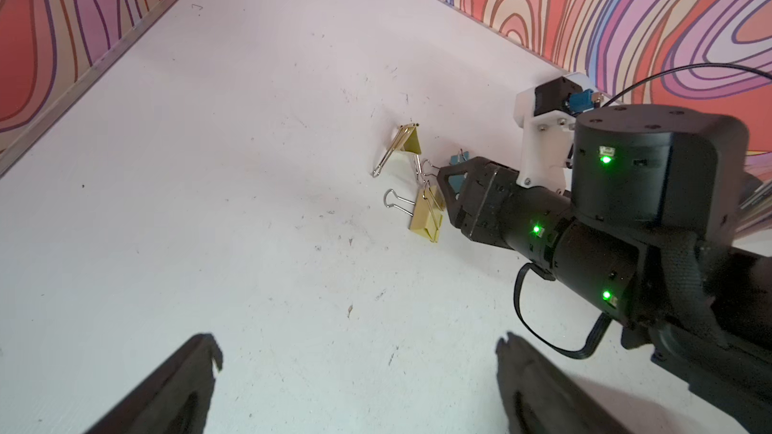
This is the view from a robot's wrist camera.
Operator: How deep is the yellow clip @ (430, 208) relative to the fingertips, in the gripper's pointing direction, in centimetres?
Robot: It's 23.8 centimetres.
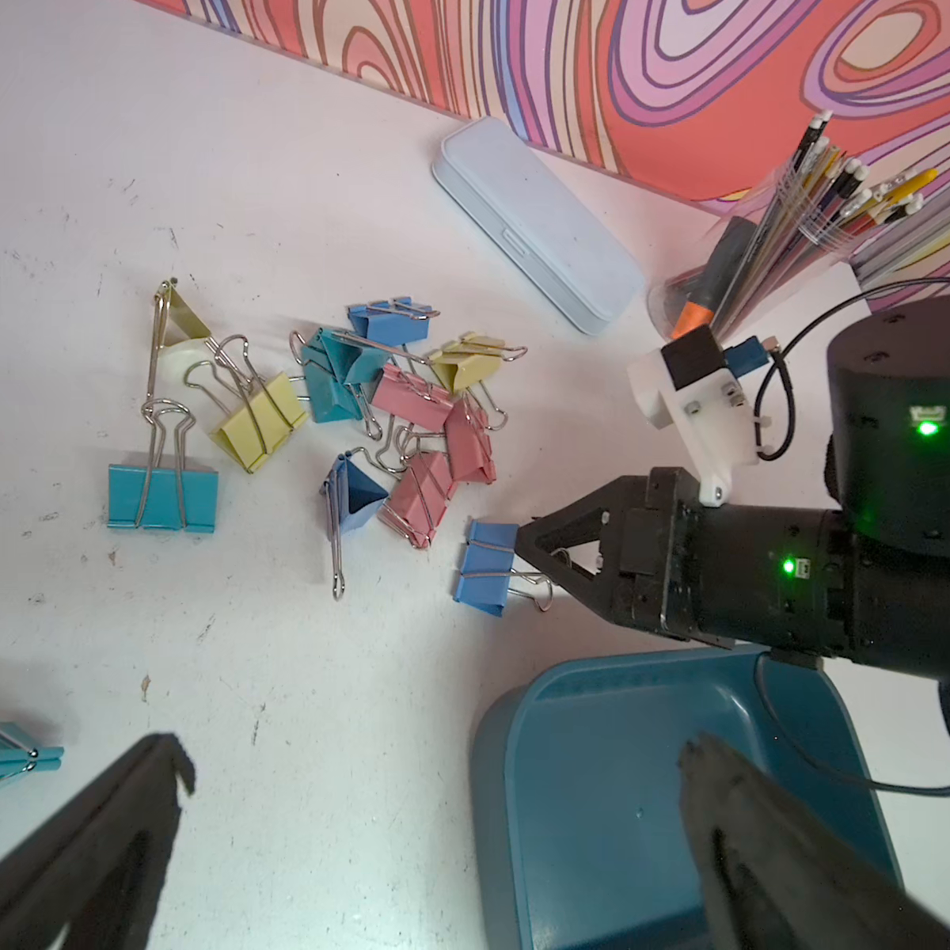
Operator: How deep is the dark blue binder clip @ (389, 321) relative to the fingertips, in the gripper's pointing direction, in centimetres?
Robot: It's 30.5 centimetres.
